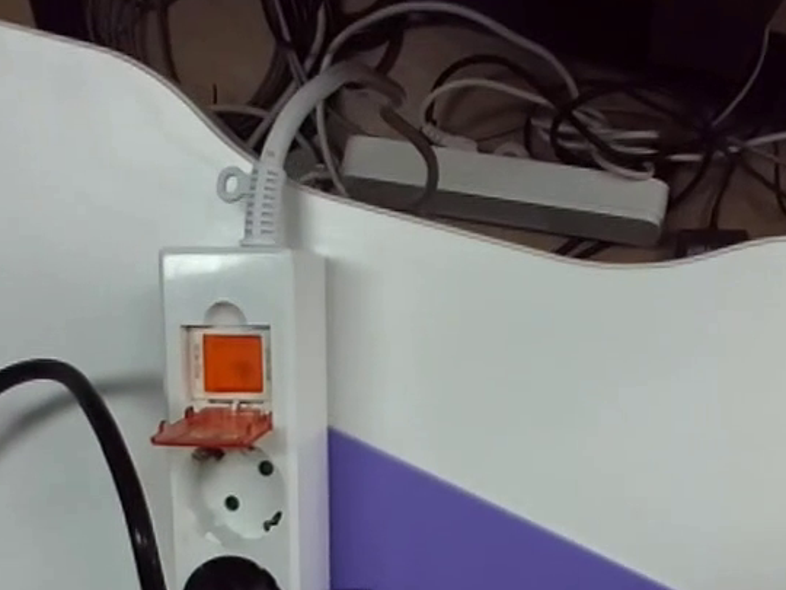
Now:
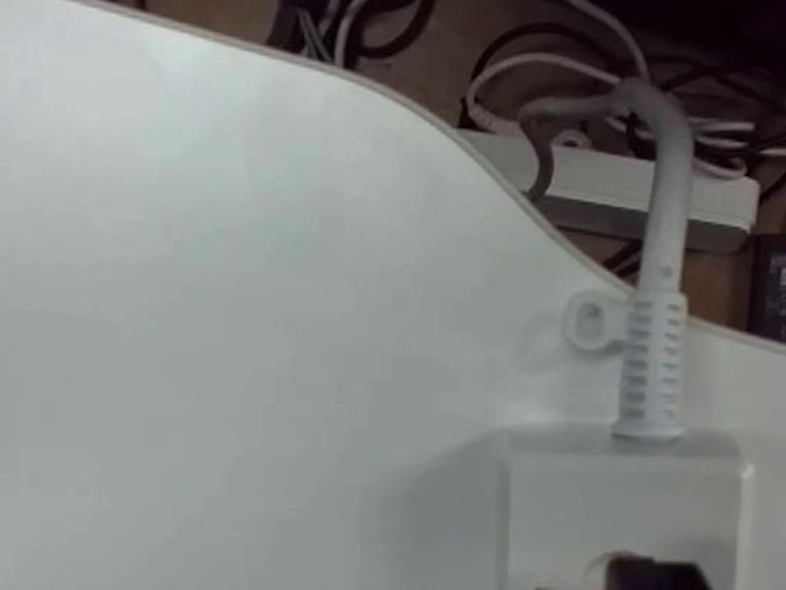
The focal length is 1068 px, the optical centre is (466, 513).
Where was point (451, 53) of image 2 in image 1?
[415, 83]
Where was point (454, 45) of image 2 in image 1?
[417, 77]
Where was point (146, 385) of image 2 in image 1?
[1, 236]
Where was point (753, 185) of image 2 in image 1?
[661, 185]
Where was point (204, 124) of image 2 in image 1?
[29, 81]
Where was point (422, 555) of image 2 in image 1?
[161, 338]
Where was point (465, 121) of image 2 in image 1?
[425, 139]
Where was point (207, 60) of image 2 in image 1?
[29, 45]
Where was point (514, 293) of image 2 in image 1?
[204, 175]
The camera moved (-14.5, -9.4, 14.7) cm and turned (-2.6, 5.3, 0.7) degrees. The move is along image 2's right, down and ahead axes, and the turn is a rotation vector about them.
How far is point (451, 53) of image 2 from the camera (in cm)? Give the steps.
Match in image 1: (415, 83)
Lens distortion: small
Without the rotation = (415, 83) rotated by (2.6, -5.3, -0.7) degrees = (308, 23)
Disparity in x = 308 − 451 = -143 px
Pixels from centre = 308 − 466 = -158 px
Depth = (focal length × move right − pixels from centre × move ahead) / disparity = (1068 × (-14.5) − (-158) × 14.7) / (-143) = (-15486 − (-2322.6)) / (-143) = -13163.4 / (-143) = 92.1 cm
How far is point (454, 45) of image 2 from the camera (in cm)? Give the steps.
Match in image 1: (417, 77)
Lens distortion: small
Without the rotation = (417, 77) rotated by (2.6, -5.3, -0.7) degrees = (309, 16)
Disparity in x = 309 − 454 = -145 px
Pixels from centre = 309 − 466 = -157 px
Depth = (focal length × move right − pixels from centre × move ahead) / disparity = (1068 × (-14.5) − (-157) × 14.7) / (-145) = (-15486 − (-2307.9)) / (-145) = -13178.1 / (-145) = 90.9 cm
